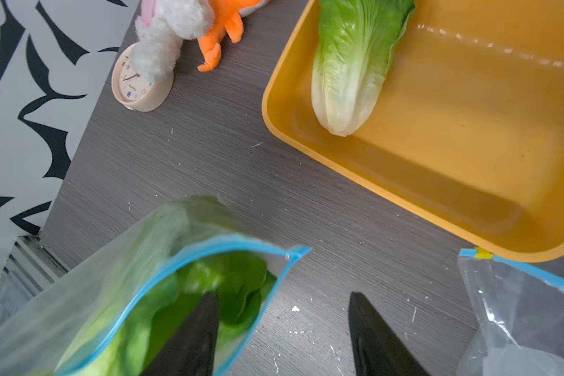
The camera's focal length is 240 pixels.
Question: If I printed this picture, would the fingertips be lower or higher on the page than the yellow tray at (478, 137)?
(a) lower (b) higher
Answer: a

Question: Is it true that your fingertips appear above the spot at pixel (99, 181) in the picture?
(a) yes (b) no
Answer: b

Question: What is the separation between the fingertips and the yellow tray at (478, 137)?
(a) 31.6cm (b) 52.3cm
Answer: a

